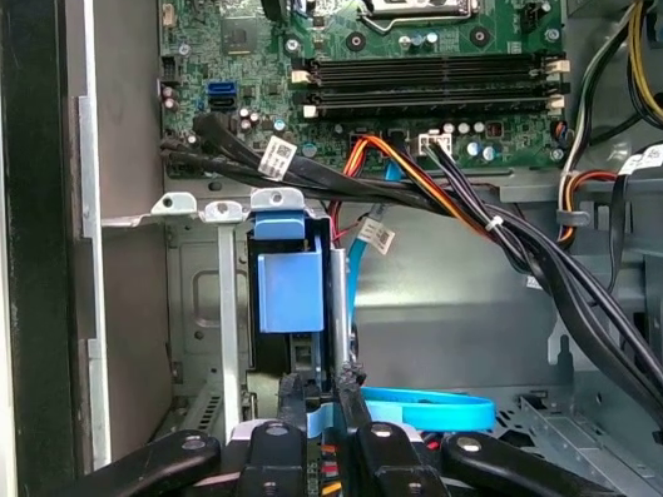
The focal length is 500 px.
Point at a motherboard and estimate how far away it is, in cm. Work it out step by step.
Position in the image: (328, 20)
Endpoints: (161, 33), (562, 33)
Apparent span = 562 - 161 = 401 px
True span: about 24.3 cm
Depth = focal length * true span / apparent span = 500 * 24.3 / 401 = 30.3 cm
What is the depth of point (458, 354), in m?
0.319
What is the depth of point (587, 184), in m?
0.270
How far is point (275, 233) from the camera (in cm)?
16.0
